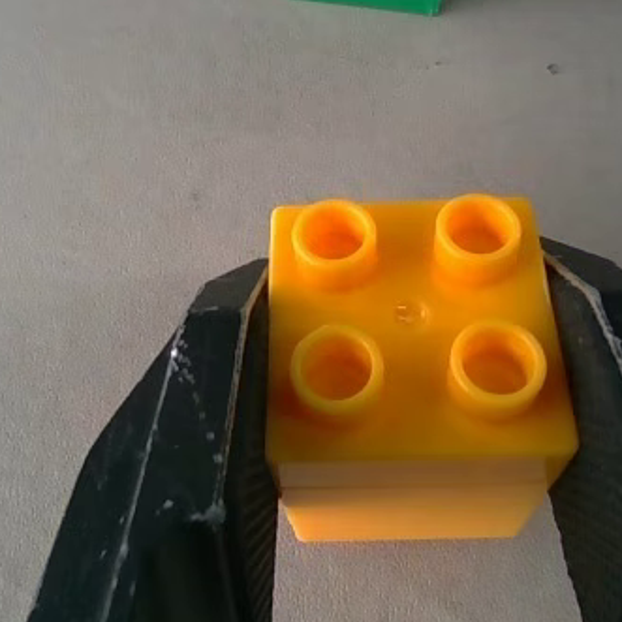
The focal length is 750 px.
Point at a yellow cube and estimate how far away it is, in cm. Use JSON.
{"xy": [414, 367], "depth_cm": 8.0}
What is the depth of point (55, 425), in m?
0.115
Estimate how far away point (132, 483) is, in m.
0.062
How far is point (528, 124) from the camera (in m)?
0.138
